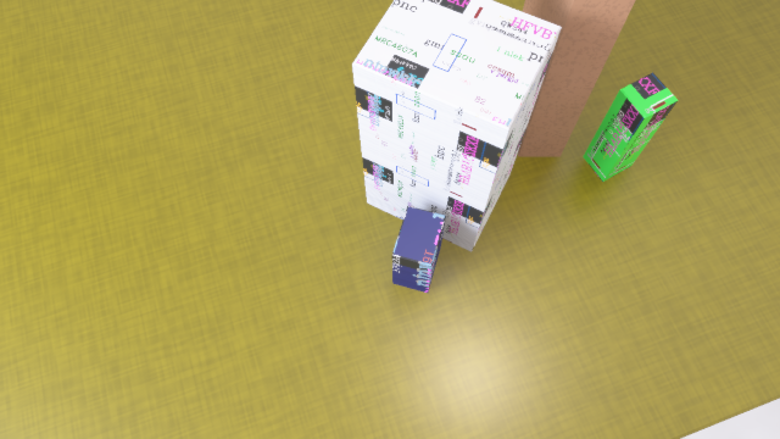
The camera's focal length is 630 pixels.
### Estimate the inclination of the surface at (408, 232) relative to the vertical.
about 90 deg

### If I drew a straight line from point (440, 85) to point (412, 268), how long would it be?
about 5in

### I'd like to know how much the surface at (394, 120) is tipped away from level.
about 90 deg

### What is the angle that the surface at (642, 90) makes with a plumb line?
about 90 deg

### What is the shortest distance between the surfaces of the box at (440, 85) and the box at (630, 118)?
about 2in

